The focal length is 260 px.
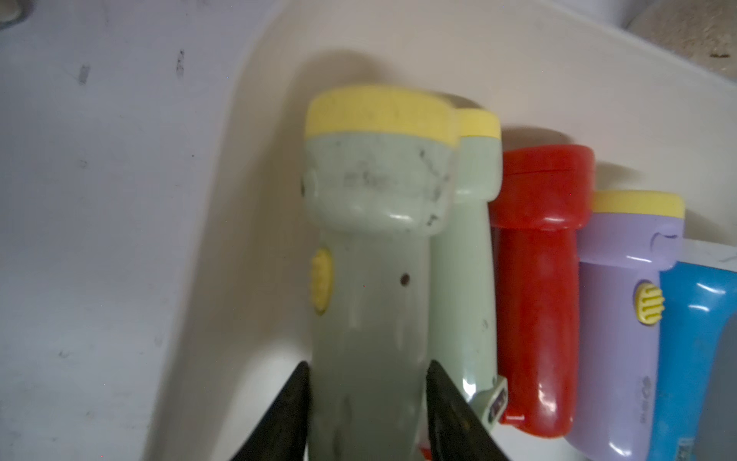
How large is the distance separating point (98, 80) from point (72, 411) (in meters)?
0.136

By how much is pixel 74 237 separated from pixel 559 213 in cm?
21.1

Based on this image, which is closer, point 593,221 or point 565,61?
point 565,61

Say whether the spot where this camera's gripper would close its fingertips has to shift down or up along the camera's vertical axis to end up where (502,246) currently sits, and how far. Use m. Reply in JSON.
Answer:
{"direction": "up", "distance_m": 0.041}

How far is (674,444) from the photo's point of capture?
0.128 meters

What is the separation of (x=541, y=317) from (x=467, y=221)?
55 millimetres

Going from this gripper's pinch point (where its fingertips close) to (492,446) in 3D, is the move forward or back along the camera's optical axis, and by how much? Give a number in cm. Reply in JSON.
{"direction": "back", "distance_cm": 3.5}

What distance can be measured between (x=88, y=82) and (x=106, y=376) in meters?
0.123

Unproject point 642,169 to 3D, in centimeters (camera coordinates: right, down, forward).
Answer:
(13.4, -2.5, 12.5)

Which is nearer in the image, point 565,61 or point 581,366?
point 565,61

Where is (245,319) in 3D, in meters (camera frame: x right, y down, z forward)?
(-0.058, 0.042, 0.123)

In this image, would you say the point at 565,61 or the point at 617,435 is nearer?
the point at 565,61

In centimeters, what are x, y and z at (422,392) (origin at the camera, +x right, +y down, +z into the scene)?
(1.7, 4.6, 7.7)

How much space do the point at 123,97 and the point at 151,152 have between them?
27 mm

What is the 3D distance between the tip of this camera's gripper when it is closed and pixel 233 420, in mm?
76

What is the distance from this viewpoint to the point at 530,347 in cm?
11.6

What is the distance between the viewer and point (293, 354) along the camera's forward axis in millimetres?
125

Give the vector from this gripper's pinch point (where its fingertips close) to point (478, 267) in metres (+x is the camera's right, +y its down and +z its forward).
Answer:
(0.045, -0.034, 0.010)

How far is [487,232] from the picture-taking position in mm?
108

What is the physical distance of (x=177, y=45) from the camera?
12.4cm

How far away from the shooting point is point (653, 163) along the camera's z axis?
0.120 metres

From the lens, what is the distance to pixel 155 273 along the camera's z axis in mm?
118

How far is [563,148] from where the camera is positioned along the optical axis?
0.110m

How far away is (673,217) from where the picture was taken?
11.5 cm

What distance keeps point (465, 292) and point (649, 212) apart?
0.092m
